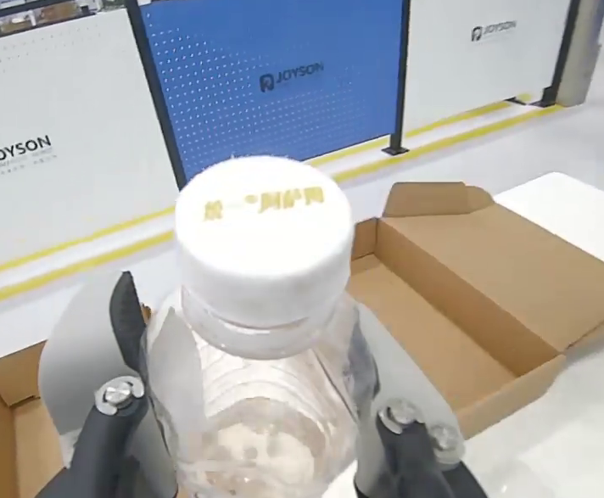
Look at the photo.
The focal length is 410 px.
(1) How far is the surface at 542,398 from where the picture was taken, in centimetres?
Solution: 44.3 cm
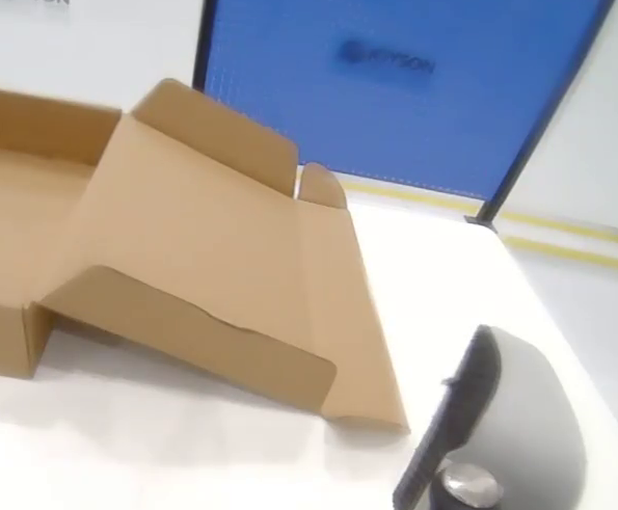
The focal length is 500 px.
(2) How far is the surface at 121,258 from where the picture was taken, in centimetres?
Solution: 34.1 cm
